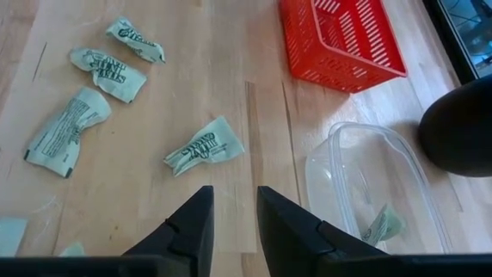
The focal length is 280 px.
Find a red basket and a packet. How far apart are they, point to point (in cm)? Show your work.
Red basket: at (343, 54), depth ≈ 25.1 cm
Packet: at (213, 146), depth ≈ 21.2 cm
Offset across the image ≈ 14.4 cm
Depth offset = 25.1 - 21.2 = 3.9 cm
Distance = √(offset across the image² + depth offset²) = √(14.4² + 3.9²) = 14.9 cm
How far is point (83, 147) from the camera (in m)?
0.18
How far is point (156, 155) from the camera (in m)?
0.20
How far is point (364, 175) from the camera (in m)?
0.28
